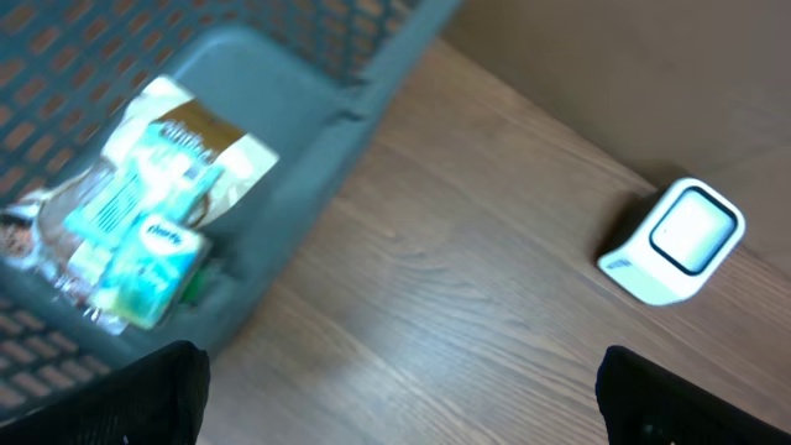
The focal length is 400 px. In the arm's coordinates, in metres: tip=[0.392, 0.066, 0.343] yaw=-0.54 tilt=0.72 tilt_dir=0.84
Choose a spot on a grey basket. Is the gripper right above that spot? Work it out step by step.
Grey basket: at (294, 66)
Spot straight below the gripper: (339, 333)
Gap right in the image ~ -0.068 m
Gap up in the image ~ 0.296 m
Image right, in the arm's axes = (cos(yaw), sin(yaw)) = (cos(-0.54), sin(-0.54)) = (0.858, -0.514)
Image up, in the arm's axes = (-sin(yaw), cos(yaw)) = (0.514, 0.858)
Move = gap right * image right + gap up * image up = -0.068 * (0.858, -0.514) + 0.296 * (0.514, 0.858) = (0.094, 0.289) m
Target = tip + move = (0.392, 0.066) + (0.094, 0.289) = (0.486, 0.355) m
Length of the move = sqrt(0.094**2 + 0.289**2) = 0.304 m
Lined up (within 0.02 m)? 0.304 >= 0.02, so no
